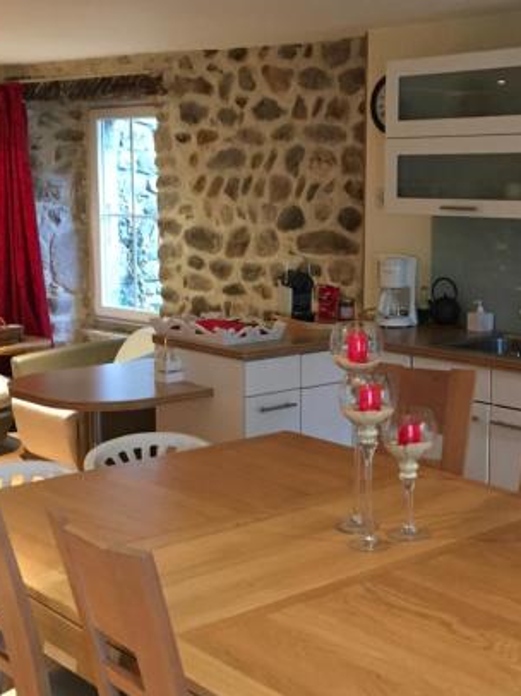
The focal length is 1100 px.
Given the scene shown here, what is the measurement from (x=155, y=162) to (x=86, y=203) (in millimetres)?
968

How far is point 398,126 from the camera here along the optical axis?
15.4 feet

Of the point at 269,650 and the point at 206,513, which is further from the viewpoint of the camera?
the point at 206,513

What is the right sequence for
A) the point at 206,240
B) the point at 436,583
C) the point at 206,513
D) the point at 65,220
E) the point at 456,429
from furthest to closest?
the point at 65,220, the point at 206,240, the point at 456,429, the point at 206,513, the point at 436,583

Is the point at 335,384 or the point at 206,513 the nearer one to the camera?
the point at 206,513

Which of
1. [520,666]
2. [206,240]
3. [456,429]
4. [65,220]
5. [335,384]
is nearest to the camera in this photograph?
[520,666]

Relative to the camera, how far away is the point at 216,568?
2138 mm

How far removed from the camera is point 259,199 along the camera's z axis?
5892mm

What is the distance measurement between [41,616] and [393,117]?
10.2 feet

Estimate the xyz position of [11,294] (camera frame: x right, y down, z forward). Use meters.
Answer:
(-1.67, -0.36, 7.46)

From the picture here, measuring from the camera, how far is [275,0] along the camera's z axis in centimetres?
426

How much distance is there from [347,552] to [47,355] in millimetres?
4030

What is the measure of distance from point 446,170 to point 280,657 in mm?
3200

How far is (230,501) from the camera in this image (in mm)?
2569

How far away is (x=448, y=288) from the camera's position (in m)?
5.00

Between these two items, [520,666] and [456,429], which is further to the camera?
[456,429]

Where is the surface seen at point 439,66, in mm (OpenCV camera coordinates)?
(735, -1156, 4484)

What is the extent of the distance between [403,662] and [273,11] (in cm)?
338

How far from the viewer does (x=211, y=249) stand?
624cm

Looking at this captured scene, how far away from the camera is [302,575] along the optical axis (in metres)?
2.10

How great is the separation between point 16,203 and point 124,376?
3.07 metres

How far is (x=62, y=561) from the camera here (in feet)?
6.60

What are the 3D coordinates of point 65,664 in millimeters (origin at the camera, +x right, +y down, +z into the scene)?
(-371, 605, 2127)
